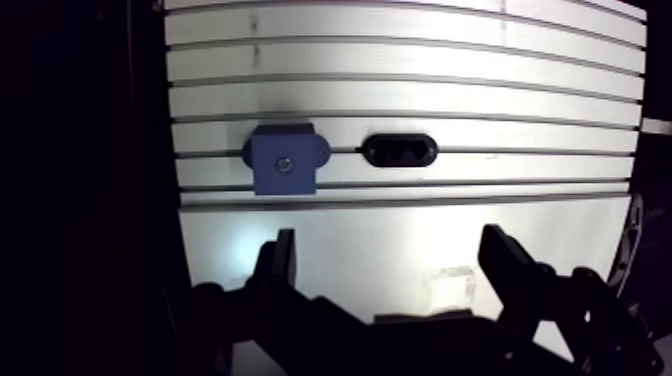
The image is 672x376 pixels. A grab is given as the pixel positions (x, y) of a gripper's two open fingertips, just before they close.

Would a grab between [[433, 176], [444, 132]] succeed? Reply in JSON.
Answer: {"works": false, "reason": "slips"}

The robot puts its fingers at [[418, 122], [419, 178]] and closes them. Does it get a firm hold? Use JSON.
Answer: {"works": true}

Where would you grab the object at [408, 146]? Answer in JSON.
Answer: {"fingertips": [[400, 172], [409, 126]]}

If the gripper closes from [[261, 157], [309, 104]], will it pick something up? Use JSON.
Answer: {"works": false, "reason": "finger_hits_object"}

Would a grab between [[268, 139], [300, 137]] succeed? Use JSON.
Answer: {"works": false, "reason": "too_narrow"}

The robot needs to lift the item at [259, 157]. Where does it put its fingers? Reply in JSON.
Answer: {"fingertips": [[248, 159], [320, 157]]}

